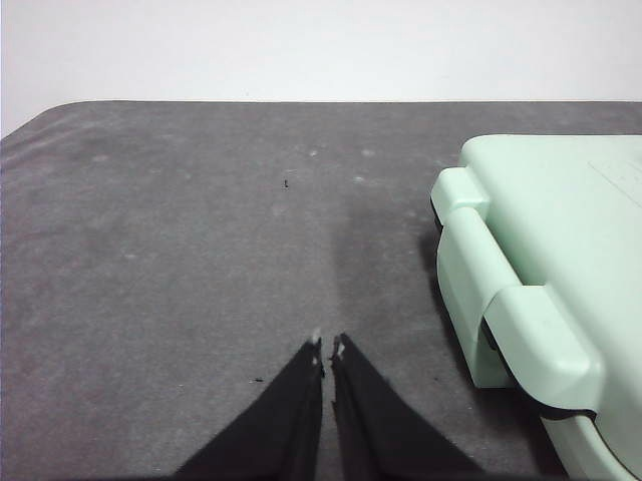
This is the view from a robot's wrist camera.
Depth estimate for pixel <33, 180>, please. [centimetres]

45.2 cm

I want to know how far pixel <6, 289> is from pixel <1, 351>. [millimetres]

63 mm

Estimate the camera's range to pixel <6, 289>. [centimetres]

31.4 cm

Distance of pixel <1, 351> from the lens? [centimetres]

26.8 cm

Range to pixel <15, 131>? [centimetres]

56.9 cm

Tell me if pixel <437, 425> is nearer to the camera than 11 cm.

No

